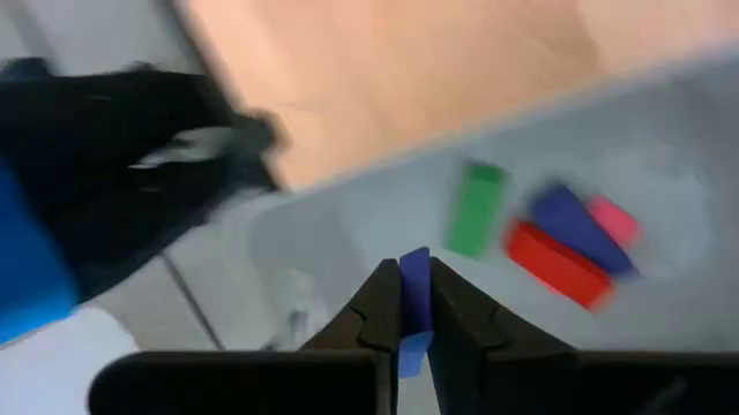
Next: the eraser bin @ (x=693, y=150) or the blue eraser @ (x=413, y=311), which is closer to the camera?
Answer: Comparing the eraser bin @ (x=693, y=150) with the blue eraser @ (x=413, y=311), the nearer to the camera is the blue eraser.
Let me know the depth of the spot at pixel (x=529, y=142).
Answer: The spot at pixel (x=529, y=142) lies at roughly 6.8 inches from the camera.
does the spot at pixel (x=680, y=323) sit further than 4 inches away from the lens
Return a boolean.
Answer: True
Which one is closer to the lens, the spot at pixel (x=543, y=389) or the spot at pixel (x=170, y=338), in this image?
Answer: Between the spot at pixel (x=543, y=389) and the spot at pixel (x=170, y=338), the lens is nearest to the spot at pixel (x=543, y=389).
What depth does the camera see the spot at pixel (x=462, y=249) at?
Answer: The distance from the camera to the spot at pixel (x=462, y=249) is 8.0 inches.
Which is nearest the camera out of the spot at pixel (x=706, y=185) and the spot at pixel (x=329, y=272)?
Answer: Between the spot at pixel (x=706, y=185) and the spot at pixel (x=329, y=272), the one that comes first in depth is the spot at pixel (x=706, y=185).
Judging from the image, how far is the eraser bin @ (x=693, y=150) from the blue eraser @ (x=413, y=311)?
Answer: A straight line from the eraser bin @ (x=693, y=150) to the blue eraser @ (x=413, y=311) would be 5.5 inches long.
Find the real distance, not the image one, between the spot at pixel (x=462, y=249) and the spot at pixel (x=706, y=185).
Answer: The estimated distance from the spot at pixel (x=706, y=185) to the spot at pixel (x=462, y=249) is 4.2 inches.
